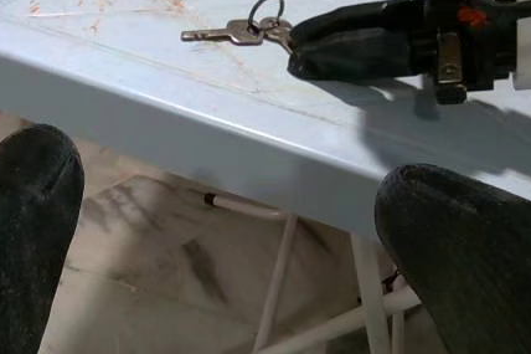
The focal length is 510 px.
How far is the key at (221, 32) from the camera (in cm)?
30.9
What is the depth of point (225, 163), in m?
0.246
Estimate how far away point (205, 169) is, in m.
0.252
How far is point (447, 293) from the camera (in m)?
0.078
